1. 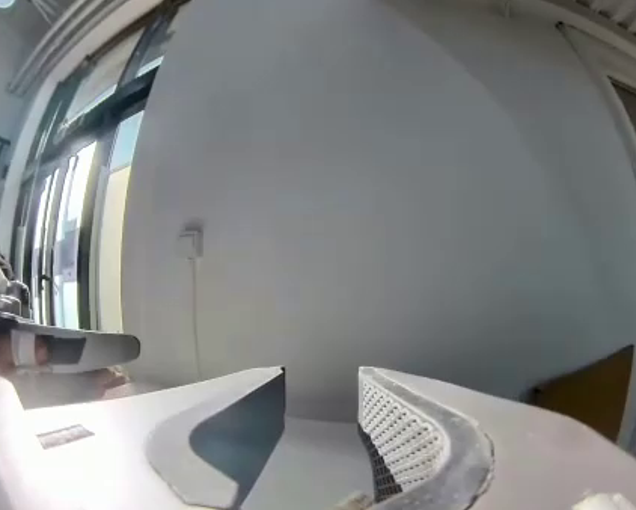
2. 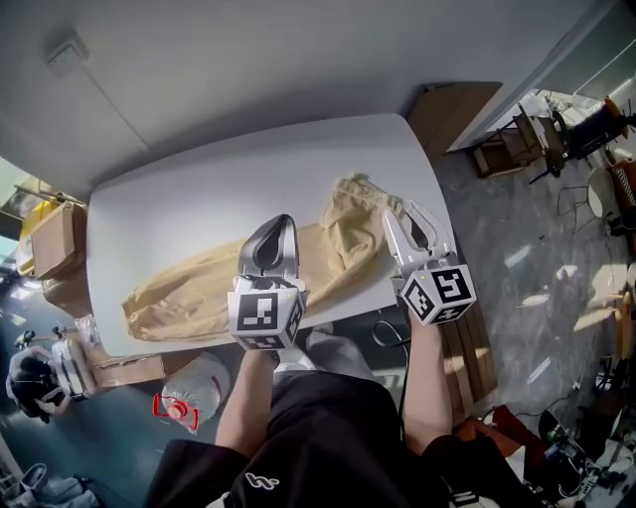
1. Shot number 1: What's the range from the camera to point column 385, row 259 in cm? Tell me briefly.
60.5 cm or so.
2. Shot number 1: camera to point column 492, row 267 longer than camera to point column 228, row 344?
no
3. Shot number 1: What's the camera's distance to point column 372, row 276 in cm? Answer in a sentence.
It's roughly 60.7 cm from the lens.
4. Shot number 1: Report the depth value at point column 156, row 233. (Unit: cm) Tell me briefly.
Approximately 76.0 cm.
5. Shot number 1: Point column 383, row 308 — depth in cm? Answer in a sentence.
Point column 383, row 308 sits about 59.3 cm away.
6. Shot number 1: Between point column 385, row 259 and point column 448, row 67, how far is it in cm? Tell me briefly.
Best guess: 75.5 cm.
